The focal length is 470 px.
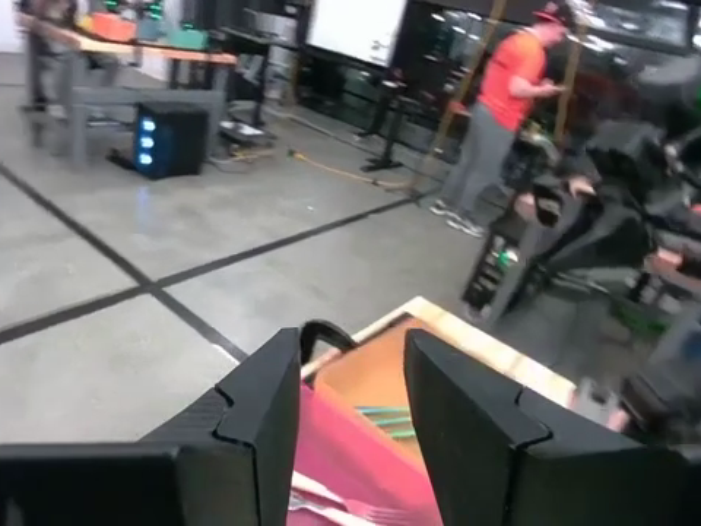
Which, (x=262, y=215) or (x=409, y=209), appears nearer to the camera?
(x=262, y=215)

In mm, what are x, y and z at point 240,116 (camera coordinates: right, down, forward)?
(-1113, -1475, 4682)

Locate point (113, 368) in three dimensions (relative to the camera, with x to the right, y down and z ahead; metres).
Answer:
(-0.879, 0.392, 1.674)

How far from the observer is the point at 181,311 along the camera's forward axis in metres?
2.062

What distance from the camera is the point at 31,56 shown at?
9.669 ft

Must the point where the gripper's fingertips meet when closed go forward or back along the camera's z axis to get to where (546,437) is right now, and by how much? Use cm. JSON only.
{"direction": "back", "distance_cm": 4.8}

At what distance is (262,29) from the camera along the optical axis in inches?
151.19

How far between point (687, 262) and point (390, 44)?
17.454ft

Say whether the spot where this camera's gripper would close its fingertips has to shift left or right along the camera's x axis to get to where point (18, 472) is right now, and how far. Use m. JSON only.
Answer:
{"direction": "left", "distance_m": 0.026}

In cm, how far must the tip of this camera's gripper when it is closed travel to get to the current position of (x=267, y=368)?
3.2

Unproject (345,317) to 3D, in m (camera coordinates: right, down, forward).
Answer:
(-0.031, 0.275, 2.388)

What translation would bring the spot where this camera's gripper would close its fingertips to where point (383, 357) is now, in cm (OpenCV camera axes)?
(4.7, 12.1, 60.5)

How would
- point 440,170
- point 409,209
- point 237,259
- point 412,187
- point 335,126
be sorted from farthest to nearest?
point 335,126, point 440,170, point 412,187, point 409,209, point 237,259

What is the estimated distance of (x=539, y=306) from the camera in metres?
2.704

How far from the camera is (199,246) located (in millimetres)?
2607

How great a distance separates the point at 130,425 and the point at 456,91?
3.809 meters

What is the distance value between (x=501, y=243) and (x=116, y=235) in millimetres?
2102

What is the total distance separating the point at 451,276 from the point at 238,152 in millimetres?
2153

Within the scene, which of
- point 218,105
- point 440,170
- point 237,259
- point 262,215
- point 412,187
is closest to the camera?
point 237,259

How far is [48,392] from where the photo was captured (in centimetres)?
150.0

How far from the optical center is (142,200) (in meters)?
2.903

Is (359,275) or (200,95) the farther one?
(200,95)

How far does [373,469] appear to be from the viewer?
1.697 feet

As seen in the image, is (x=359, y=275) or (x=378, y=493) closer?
(x=378, y=493)

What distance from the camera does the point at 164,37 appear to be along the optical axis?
315.8 centimetres

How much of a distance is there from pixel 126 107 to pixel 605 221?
136.93 inches

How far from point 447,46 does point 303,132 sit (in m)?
1.737
